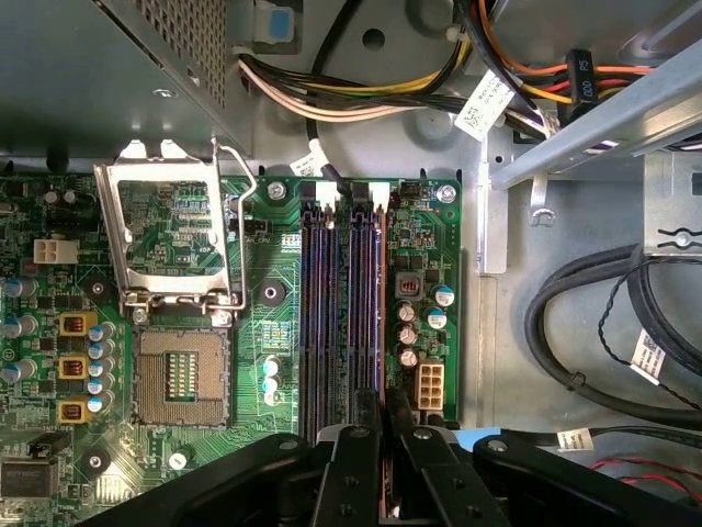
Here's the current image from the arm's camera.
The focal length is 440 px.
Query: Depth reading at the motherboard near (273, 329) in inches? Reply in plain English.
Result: About 7.3 in.
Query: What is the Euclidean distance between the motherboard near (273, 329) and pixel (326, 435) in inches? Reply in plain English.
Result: Around 2.9 in.
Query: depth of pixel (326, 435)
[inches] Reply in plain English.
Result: Around 4.7 in.
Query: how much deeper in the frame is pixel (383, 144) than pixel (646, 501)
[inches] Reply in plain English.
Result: Roughly 4.5 in farther from the camera.
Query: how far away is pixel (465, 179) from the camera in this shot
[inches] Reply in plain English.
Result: Estimated at 7.6 in.
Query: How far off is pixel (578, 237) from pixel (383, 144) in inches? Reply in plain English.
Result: About 3.9 in apart.
